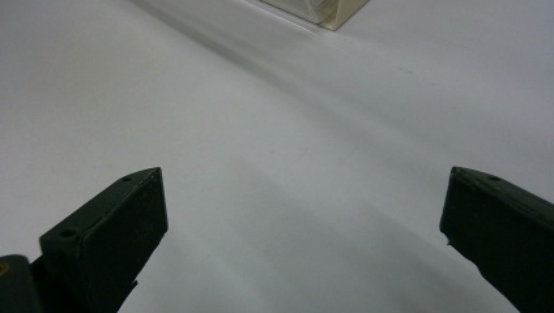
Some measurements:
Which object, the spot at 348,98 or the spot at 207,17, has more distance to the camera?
the spot at 207,17
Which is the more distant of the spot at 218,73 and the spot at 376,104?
the spot at 218,73
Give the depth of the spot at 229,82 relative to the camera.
approximately 0.179 m
